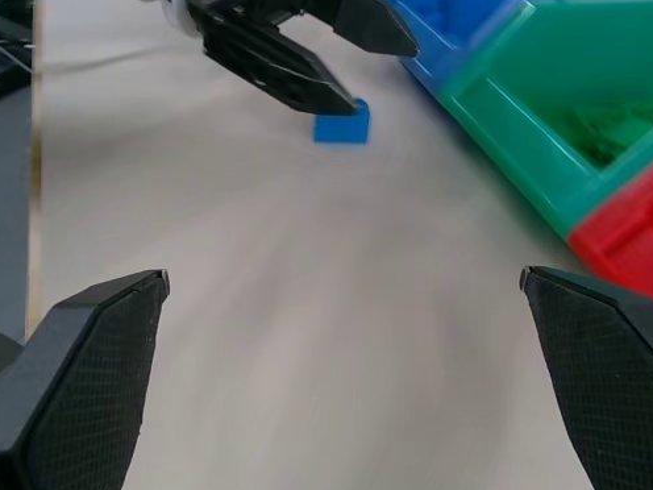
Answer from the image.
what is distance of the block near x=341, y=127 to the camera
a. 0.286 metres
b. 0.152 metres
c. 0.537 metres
a. 0.286 metres
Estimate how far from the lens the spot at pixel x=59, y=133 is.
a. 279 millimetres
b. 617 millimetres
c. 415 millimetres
a. 279 millimetres
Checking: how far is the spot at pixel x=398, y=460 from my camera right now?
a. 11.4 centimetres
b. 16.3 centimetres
b. 16.3 centimetres
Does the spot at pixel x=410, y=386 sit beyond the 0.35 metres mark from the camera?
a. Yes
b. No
b. No
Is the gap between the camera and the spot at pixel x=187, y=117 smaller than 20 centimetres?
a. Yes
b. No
b. No
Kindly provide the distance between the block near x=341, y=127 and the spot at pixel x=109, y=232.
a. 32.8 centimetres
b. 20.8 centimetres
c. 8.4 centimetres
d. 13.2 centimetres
d. 13.2 centimetres
